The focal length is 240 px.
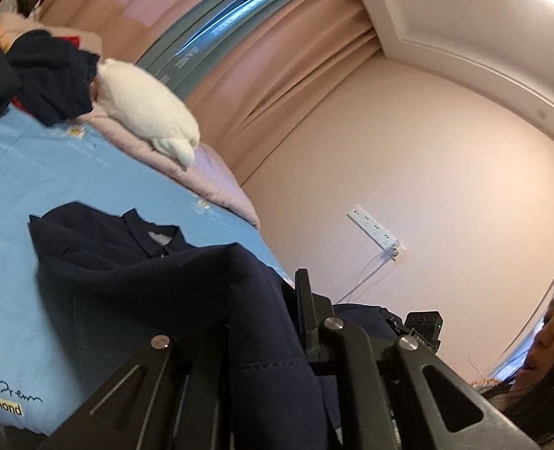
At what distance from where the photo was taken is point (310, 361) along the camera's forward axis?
7.1 centimetres

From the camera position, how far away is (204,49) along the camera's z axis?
1.057 metres

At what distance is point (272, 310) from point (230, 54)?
1473 millimetres

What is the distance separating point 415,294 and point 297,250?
0.722 meters

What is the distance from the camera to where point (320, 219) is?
139.1 cm

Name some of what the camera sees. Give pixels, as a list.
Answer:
- bed (11, 179)

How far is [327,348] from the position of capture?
76 mm

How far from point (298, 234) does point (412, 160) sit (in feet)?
2.662

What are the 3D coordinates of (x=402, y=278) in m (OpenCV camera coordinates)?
(0.609, 0.266, 1.036)

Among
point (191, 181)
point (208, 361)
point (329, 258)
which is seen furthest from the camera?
point (329, 258)

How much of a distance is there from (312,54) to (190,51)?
0.790m

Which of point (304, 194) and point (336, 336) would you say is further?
point (304, 194)

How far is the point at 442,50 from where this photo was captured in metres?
0.967

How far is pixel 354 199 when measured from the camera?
4.291 feet

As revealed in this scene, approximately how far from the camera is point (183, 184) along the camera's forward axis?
34.31 inches

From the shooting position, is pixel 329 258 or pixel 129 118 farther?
pixel 329 258

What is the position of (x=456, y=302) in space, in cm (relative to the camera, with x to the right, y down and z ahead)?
(82.0, 36.6, 83.3)

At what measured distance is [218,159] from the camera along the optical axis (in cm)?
134.3
